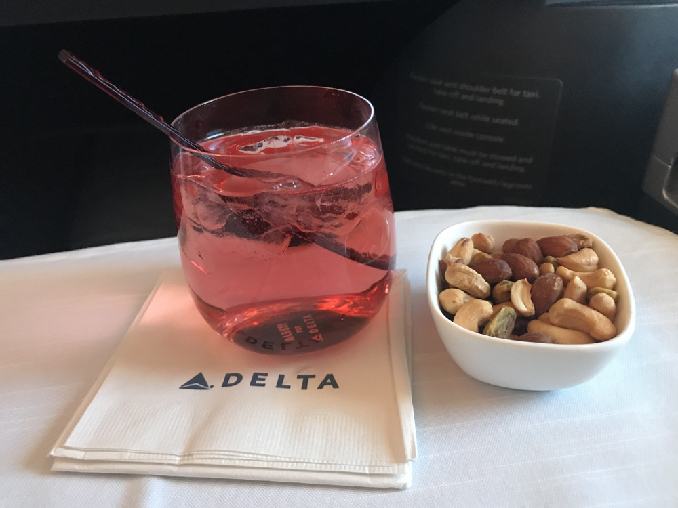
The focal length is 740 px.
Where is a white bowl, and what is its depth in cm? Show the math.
Position in the image: (526, 354)
Opposite edges: (426, 273), (611, 358)
Size in the image = √((611 - 426)² + (358 - 273)²) = 204 px
Physical size ≈ 7.7 cm
Depth = focal length × physical size / size in the image = 740 × 7.7 / 204 = 27.9 cm
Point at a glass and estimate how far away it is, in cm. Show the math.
Position in the image: (285, 217)
Opposite edges: (273, 89), (297, 353)
Size in the image = √((297 - 273)² + (353 - 89)²) = 265 px
Physical size ≈ 10.3 cm
Depth = focal length × physical size / size in the image = 740 × 10.3 / 265 = 28.8 cm
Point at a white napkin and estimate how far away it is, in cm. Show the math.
Position in the image: (247, 416)
Opposite edges: (78, 408), (409, 402)
Size in the image = √((409 - 78)² + (408 - 402)²) = 331 px
Physical size ≈ 12.7 cm
Depth = focal length × physical size / size in the image = 740 × 12.7 / 331 = 28.4 cm
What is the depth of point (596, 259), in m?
0.314
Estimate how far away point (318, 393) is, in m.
0.290
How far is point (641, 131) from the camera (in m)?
0.407
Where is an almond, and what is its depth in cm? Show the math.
Position in the image: (557, 246)
Opposite edges: (537, 244), (577, 247)
Size in the image = √((577 - 537)² + (247 - 244)²) = 40 px
Physical size ≈ 1.8 cm
Depth = focal length × physical size / size in the image = 740 × 1.8 / 40 = 33.3 cm
